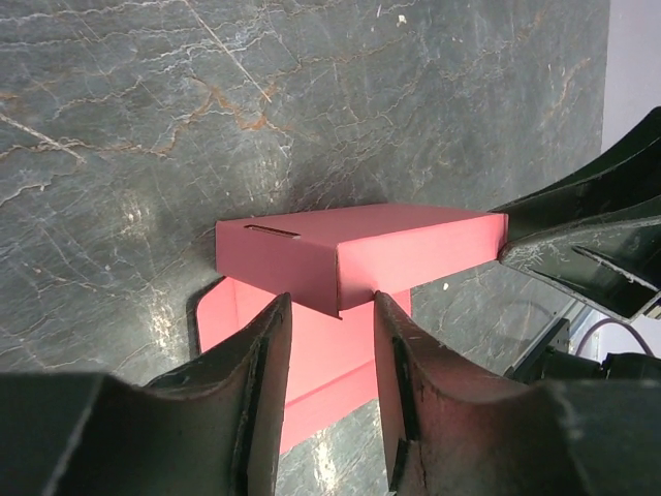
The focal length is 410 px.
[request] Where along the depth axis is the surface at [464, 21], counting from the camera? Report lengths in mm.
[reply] 310
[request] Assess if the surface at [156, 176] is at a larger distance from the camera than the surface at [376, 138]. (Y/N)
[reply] N
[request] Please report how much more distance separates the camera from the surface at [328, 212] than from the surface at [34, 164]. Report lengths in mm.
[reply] 85
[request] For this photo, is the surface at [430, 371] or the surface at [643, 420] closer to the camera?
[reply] surface at [643, 420]
